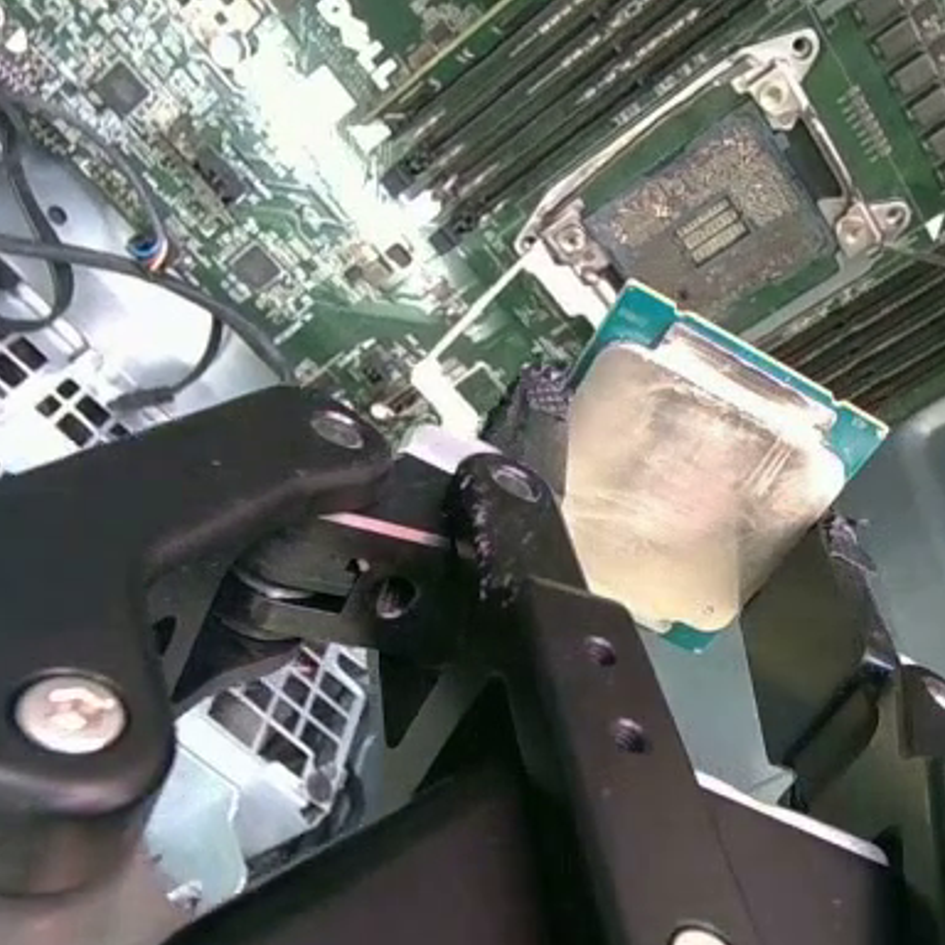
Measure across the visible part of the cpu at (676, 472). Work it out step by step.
Actual size ≈ 4.1 cm
Edge pixels: (570, 409), (794, 542)
Size in pixels = √((794 - 570)² + (542 - 409)²) = 261 px
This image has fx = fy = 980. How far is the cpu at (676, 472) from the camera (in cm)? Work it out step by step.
Distance = focal length × actual size / size in pixels = 980 × 4.1 / 261 = 15.4 cm
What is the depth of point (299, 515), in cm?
9.5
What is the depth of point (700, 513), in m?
0.15
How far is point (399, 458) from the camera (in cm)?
11.6
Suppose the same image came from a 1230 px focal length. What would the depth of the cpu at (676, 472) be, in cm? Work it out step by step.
Distance = focal length × actual size / size in pixels = 1230 × 4.1 / 261 = 19.3 cm
